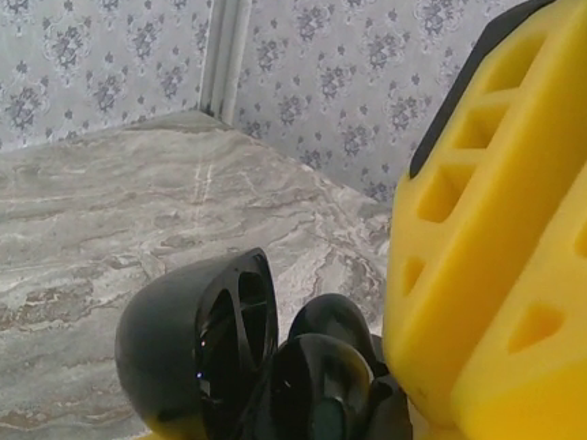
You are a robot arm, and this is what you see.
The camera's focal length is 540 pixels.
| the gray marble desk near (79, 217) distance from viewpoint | 20.6 in |
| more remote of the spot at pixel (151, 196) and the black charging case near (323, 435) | The spot at pixel (151, 196) |
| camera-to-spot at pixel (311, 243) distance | 22.6 in |
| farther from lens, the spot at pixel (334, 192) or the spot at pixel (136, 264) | The spot at pixel (334, 192) |
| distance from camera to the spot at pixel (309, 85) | 30.9 in |
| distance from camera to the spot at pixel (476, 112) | 3.4 in |
